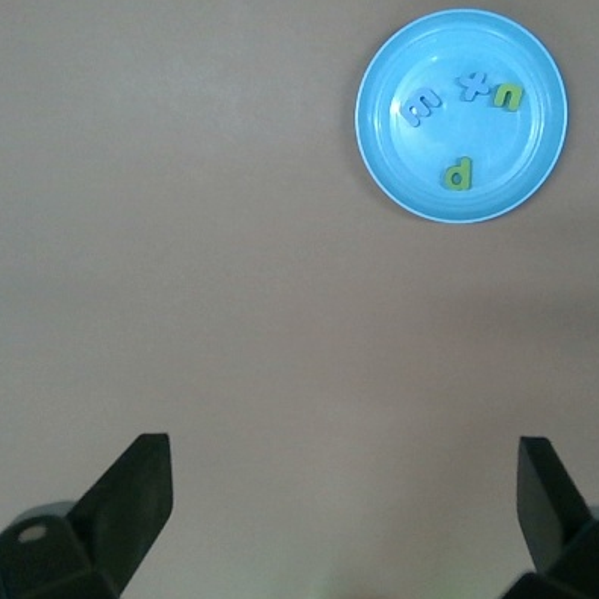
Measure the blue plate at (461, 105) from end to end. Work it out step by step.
Real size: about 19.8 cm
Opposite edges: (461, 9), (461, 222)
Apparent size = 222 - 9 = 213 px
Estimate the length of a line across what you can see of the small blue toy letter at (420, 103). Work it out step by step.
Real size: about 3.6 cm
Opposite edges: (405, 117), (434, 92)
Apparent size = sqrt((434 - 405)^2 + (117 - 92)^2) = 38 px
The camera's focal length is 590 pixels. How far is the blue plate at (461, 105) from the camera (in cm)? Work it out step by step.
Depth = focal length * real size / apparent size = 590 * 19.8 / 213 = 54.8 cm
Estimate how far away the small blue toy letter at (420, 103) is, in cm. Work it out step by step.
Depth = focal length * real size / apparent size = 590 * 3.6 / 38 = 55.9 cm
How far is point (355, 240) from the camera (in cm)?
60.4
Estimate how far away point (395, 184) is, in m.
0.577
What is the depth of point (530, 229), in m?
0.592
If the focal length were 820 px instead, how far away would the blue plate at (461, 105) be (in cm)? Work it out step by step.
Depth = focal length * real size / apparent size = 820 * 19.8 / 213 = 76.2 cm
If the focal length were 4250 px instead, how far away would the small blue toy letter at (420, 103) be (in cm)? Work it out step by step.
Depth = focal length * real size / apparent size = 4250 * 3.6 / 38 = 402.6 cm
